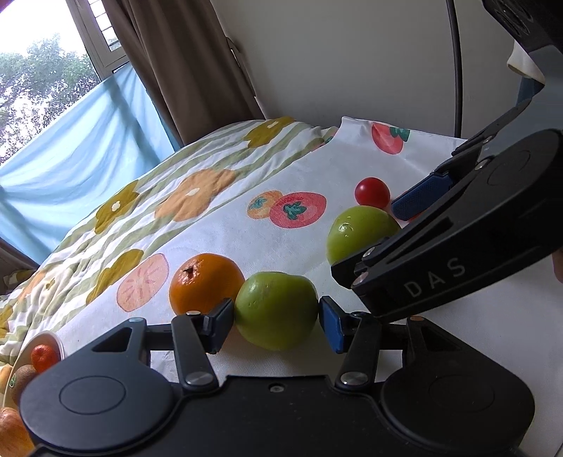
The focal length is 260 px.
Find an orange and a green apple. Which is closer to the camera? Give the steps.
Orange: pixel (204, 281), depth ≈ 17.3 cm
Green apple: pixel (276, 310), depth ≈ 13.0 cm
Comparison: 13.0 < 17.3
Answer: green apple
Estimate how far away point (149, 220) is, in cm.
76.0
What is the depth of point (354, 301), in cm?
17.0
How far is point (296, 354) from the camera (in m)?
0.16
